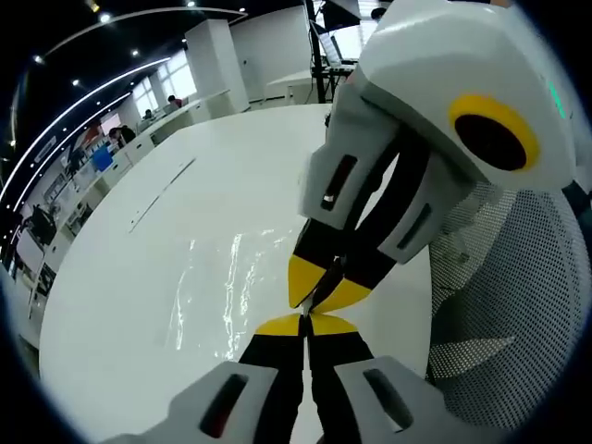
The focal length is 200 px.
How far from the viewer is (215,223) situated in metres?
0.311

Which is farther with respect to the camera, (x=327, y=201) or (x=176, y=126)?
(x=176, y=126)

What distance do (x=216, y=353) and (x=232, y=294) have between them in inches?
3.03

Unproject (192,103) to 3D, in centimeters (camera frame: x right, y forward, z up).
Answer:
(-180.4, 241.4, 202.3)

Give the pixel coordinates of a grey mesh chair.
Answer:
(518,305)

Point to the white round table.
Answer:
(120, 305)

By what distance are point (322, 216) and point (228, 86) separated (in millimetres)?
3943

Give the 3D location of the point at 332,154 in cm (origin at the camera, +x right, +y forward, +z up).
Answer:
(1.4, 8.6, 3.3)

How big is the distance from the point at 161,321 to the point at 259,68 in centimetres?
464.0

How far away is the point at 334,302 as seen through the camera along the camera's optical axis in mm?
122

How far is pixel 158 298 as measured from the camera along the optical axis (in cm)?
22.4

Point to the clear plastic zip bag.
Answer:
(231,282)

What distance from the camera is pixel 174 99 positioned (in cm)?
309.6

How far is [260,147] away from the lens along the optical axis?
1.601 feet

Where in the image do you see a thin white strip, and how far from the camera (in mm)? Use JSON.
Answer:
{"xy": [162, 194], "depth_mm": 432}

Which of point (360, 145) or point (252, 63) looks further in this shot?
point (252, 63)

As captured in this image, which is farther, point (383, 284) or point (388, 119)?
point (383, 284)

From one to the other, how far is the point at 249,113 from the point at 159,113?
4.240m

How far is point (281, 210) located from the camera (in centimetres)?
30.5

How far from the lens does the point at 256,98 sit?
370.1cm

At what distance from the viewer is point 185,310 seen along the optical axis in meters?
0.209
